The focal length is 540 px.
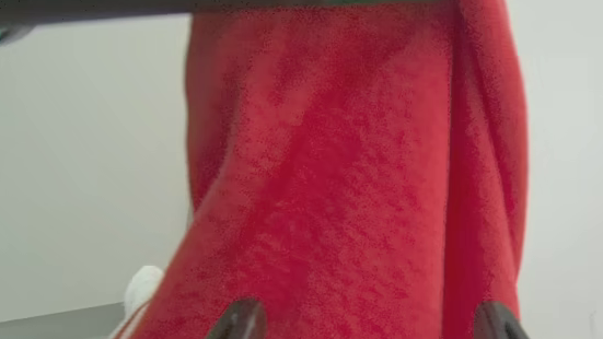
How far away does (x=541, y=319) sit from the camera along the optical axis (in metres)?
0.594

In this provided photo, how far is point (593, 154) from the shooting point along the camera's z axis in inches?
21.93

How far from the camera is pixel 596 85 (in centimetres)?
55.9

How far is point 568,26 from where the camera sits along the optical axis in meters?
0.588

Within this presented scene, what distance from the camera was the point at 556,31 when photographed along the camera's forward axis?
1.959ft
